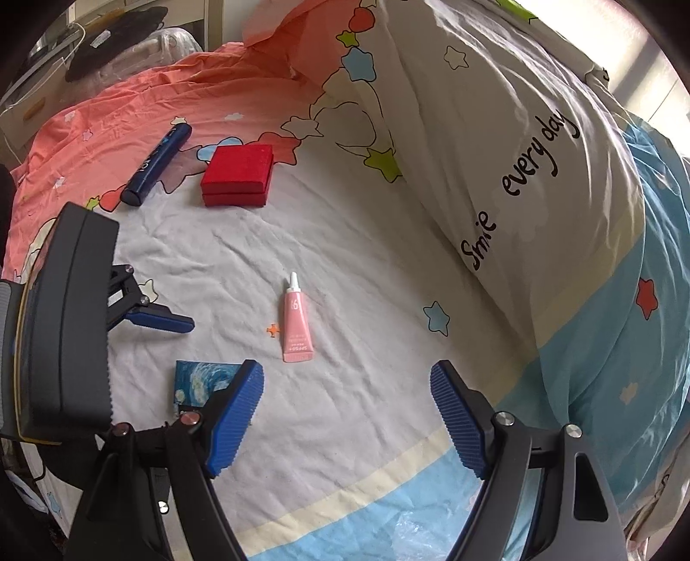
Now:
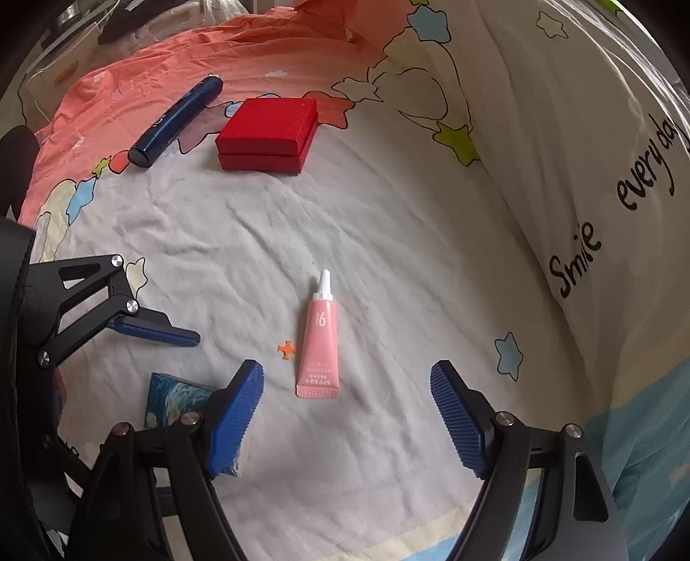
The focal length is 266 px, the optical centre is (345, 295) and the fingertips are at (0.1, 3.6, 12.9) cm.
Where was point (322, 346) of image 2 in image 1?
[297, 323]
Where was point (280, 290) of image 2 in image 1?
[262, 290]
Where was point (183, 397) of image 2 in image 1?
[205, 372]
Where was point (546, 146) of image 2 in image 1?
[447, 161]
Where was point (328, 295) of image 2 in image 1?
[297, 288]
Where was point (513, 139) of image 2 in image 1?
[423, 159]
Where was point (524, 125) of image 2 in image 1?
[431, 147]
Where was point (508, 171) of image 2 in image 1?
[422, 183]
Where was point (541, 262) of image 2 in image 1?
[456, 246]
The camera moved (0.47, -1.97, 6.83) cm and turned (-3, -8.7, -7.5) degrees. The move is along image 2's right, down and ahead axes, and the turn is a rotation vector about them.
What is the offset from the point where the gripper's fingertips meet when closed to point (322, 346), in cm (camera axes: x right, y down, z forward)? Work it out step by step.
In image 1: (297, 323)
Lens distortion: small
Corrected for the turn = (297, 323) rotated by (3, 8.7, 7.5) degrees = (336, 305)
Shift in y = 305 - 346 = -41 px
Pixels from centre = 305 - 295 = 10 px
Depth = (focal length * move down - pixels from centre * move ahead) / shift = (266 * (-1.97) - 10 * 6.83) / (-41) = (-524.02 - 68.3) / (-41) = -592.32 / (-41) = 14.4 cm
Right of the camera = (x - centre x) * depth / focal length = (322 - 345) * 14.4 / 266 = -1.2 cm
Down from the camera = (y - centre y) * depth / focal length = (346 - 295) * 14.4 / 266 = 2.8 cm
Offset = (right, down, depth) - fingertips = (-1.2, 2.8, 14.4) - (0.1, 3.6, 12.9) = (-1.3, -0.8, 1.5) cm
Is that point where the fingertips would close? no
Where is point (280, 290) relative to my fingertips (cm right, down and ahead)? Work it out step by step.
In image 1: (262, 290)
Lens distortion: too large to triangulate
Estimated depth: about 15.6 cm
Right of the camera = (x - centre x) * depth / focal length = (280 - 345) * 15.6 / 266 = -3.8 cm
Down from the camera = (y - centre y) * depth / focal length = (290 - 295) * 15.6 / 266 = -0.3 cm
Offset = (right, down, depth) - fingertips = (-3.8, -0.3, 15.6) - (0.1, 3.6, 12.9) = (-3.9, -3.9, 2.7) cm
Is that point where the fingertips would close? no
